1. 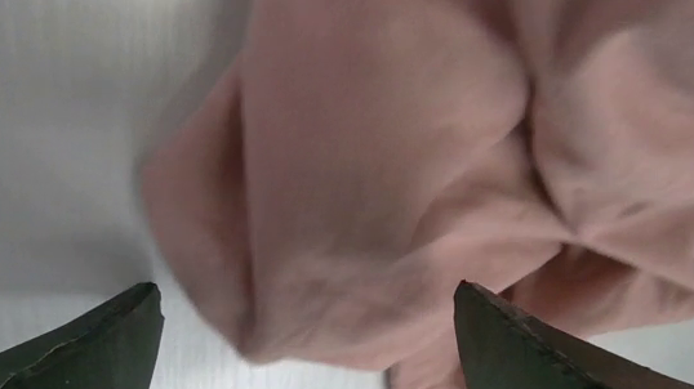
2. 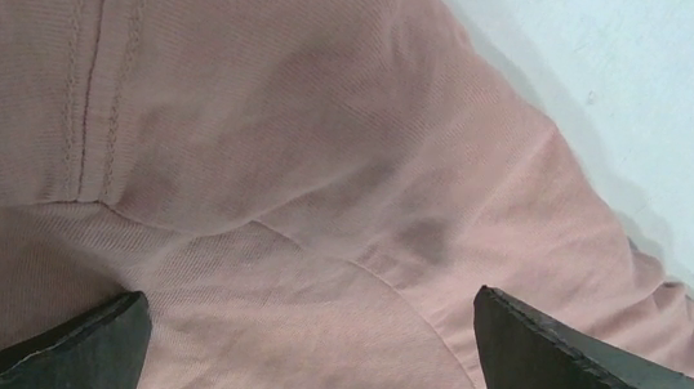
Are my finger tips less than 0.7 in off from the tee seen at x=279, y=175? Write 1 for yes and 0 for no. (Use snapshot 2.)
0
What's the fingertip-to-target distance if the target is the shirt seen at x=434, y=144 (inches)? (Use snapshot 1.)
Around 2 in, I'd say.
